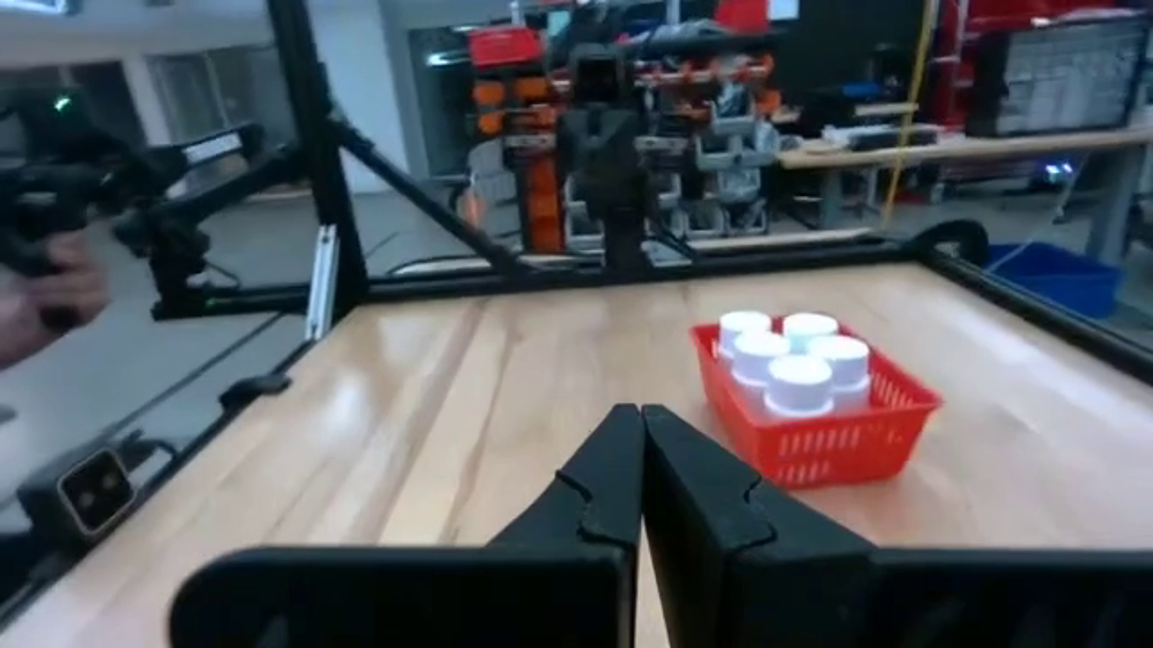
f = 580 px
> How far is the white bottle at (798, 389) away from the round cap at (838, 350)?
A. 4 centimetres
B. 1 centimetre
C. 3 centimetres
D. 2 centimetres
A
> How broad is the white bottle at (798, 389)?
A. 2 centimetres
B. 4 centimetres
B
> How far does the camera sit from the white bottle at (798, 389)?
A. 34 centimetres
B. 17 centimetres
A
